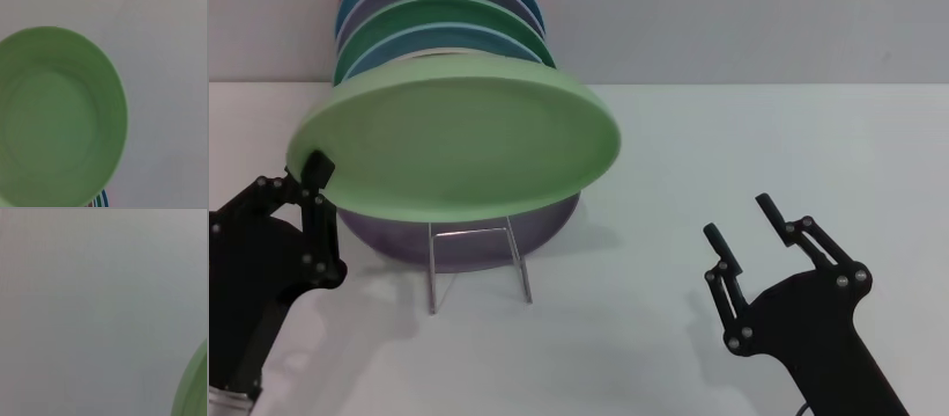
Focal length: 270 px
the spot at pixel (188,38) depth from viewpoint (centimeters):
59
the spot at pixel (195,186) distance to camera (centimeters):
49
the spot at pixel (183,36) camera range (centimeters):
59
the spot at pixel (131,143) camera range (centimeters):
53
depth reading for the spot at pixel (126,187) (centimeters):
51
the spot at pixel (92,36) or the spot at pixel (130,158) in front:
spot at pixel (130,158)
